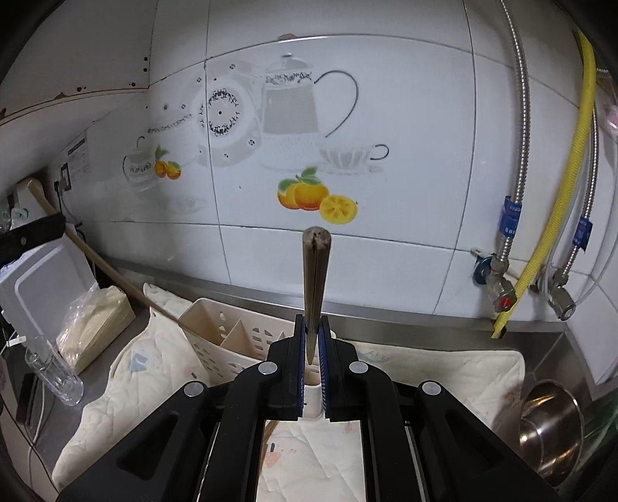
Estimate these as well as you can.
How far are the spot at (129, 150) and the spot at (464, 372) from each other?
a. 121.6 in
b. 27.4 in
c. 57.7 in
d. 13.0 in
b
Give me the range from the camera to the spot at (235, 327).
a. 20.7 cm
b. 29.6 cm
b
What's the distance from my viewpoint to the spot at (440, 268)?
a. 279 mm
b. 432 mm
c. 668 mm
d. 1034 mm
a
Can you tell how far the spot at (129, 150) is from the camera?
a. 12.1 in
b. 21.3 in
a
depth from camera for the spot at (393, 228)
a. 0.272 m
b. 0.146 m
a
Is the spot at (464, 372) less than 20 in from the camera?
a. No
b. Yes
b
